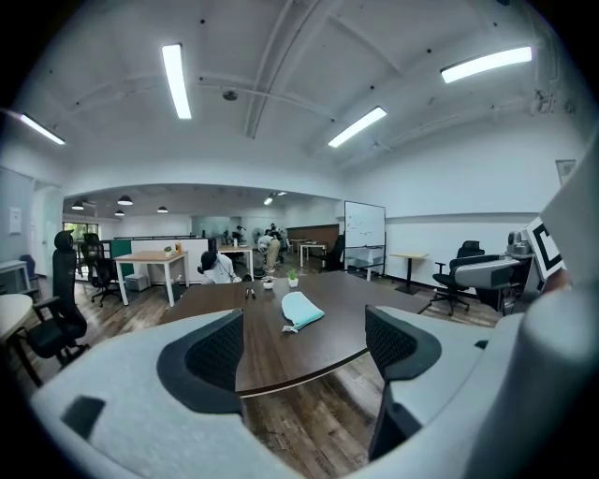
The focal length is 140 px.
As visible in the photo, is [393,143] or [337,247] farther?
[337,247]

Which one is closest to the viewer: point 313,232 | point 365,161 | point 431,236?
point 431,236

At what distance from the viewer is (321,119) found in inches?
92.18

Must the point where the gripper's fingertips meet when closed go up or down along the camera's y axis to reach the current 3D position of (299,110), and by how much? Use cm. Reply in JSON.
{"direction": "up", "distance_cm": 250.3}

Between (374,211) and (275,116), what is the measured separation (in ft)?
9.39

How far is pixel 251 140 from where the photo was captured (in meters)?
2.80

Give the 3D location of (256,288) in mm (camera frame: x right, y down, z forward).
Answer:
(-303, 308, 836)

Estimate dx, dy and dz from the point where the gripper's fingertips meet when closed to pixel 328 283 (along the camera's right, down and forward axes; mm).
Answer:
(153, 249, 825)

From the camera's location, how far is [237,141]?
104.27 inches

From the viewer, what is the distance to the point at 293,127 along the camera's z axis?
2646 mm

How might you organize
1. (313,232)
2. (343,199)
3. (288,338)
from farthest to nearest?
(313,232) → (343,199) → (288,338)

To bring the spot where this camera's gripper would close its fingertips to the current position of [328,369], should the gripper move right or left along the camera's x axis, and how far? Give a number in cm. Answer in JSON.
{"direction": "right", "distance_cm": 5.3}

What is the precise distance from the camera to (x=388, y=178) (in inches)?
112.15

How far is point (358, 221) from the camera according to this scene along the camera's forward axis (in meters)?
2.65

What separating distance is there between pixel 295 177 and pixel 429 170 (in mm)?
2951

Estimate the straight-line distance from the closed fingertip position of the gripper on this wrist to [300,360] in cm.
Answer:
35.4

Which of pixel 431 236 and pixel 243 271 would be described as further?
pixel 243 271

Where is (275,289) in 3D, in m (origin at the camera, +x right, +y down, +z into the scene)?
(-0.183, 0.309, 0.837)

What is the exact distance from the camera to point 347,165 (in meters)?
3.74

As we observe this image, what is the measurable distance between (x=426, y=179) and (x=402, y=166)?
0.61m

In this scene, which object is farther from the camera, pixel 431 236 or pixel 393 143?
pixel 393 143

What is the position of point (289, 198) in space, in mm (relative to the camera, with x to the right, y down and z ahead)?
(-618, -1621, 5462)

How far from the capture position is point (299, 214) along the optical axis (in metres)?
5.62

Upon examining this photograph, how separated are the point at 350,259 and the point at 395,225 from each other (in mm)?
1357

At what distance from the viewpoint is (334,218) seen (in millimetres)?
4609

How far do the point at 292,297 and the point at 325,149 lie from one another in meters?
3.81

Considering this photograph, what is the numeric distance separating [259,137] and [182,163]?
181.2 centimetres
